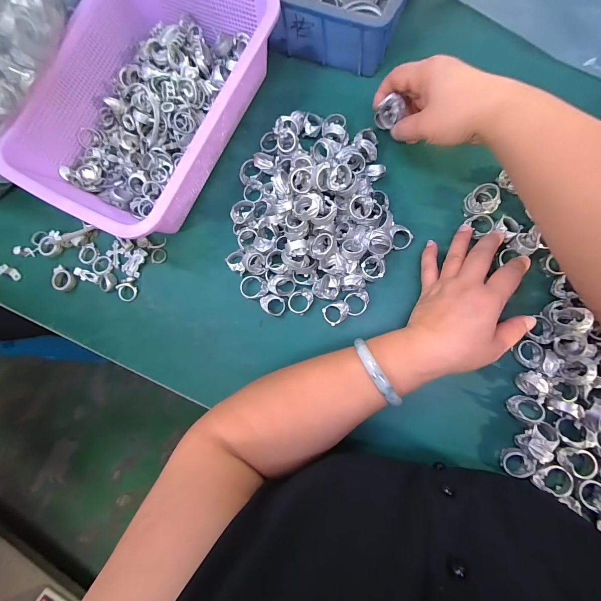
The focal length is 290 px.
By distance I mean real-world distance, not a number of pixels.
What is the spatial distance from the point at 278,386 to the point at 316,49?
0.388m

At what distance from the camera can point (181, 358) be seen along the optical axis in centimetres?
34.4

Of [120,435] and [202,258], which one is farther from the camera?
[120,435]

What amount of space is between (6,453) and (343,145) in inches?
65.27

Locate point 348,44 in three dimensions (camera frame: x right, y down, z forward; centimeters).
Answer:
(5.3, -28.2, 32.5)

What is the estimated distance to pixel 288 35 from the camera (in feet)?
1.137

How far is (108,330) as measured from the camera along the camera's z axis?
356 mm

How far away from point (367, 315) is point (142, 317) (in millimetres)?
262

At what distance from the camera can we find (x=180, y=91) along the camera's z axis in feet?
1.113

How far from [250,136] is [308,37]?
125mm

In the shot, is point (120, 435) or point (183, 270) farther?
point (120, 435)

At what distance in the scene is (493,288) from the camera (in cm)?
25.2

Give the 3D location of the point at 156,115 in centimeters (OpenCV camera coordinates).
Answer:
(-16.5, -21.2, 33.8)

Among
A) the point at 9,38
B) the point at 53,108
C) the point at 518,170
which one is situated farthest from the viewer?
the point at 53,108

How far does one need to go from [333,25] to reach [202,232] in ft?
0.871

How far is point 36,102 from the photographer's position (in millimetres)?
323

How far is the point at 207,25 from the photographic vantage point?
0.355m

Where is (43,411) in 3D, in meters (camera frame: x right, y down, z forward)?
(-0.989, 0.426, 1.135)

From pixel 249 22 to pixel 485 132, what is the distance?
291 mm

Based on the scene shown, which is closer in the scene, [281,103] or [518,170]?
[518,170]

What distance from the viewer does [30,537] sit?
1.137 metres

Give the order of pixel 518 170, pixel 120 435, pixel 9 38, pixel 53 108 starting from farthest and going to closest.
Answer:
1. pixel 120 435
2. pixel 53 108
3. pixel 9 38
4. pixel 518 170

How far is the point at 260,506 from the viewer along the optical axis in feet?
0.690
